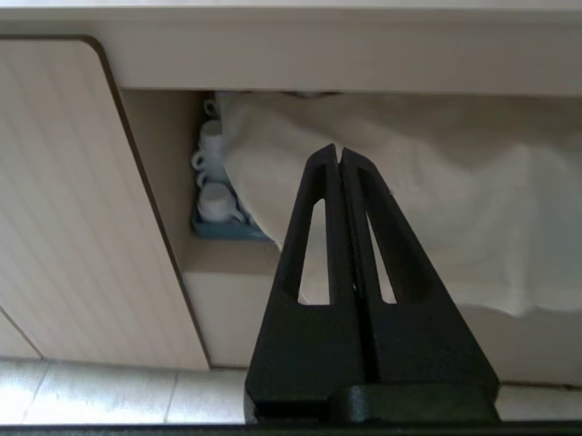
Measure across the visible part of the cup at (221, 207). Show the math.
Physical span ≈ 7.0 cm
Endpoints: (221, 184), (221, 222)
Span in pixels = 222 − 184 = 38 px
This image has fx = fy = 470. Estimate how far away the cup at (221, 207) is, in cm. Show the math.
Depth = focal length × physical span ÷ span in pixels = 470 × 7.0 ÷ 38 = 86.6 cm
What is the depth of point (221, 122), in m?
0.863
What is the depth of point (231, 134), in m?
0.830
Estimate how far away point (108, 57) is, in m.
0.540
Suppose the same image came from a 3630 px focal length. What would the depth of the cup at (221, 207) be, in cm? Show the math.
Depth = focal length × physical span ÷ span in pixels = 3630 × 7.0 ÷ 38 = 668.7 cm
